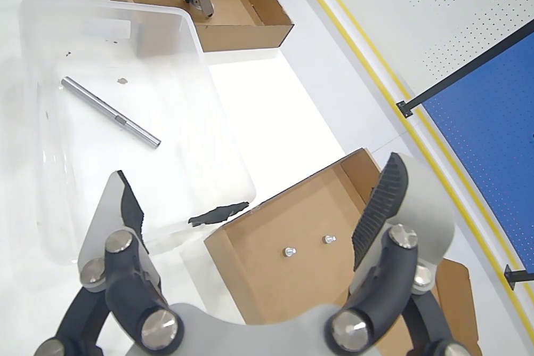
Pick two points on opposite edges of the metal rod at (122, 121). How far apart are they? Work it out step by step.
Actual span ~ 15.4 cm
Opposite edges: (62, 79), (158, 146)
Span in pixels = sqrt((158 - 62)**2 + (146 - 79)**2) = 117 px
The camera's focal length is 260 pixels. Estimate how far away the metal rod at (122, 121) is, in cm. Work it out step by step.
Distance = focal length * actual span / span in pixels = 260 * 15.4 / 117 = 34.2 cm
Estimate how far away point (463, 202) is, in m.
1.659
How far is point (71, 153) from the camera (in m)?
0.312
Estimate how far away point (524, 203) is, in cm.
143.3
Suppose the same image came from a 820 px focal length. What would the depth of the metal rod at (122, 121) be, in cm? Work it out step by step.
Distance = focal length * actual span / span in pixels = 820 * 15.4 / 117 = 107.9 cm
